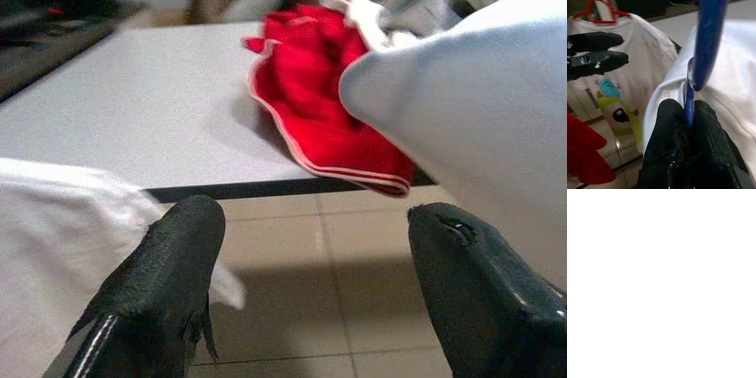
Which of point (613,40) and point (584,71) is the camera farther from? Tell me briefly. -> I'd go with point (613,40).
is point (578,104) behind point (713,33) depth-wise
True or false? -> true
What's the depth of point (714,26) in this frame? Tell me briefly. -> 61 millimeters.
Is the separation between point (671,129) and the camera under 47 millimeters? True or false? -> false
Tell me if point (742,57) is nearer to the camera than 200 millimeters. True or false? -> true
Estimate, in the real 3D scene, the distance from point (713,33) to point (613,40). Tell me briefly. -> Roughly 257 millimeters in a straight line.
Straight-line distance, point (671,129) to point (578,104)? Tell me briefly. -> Around 960 millimeters, point to point.
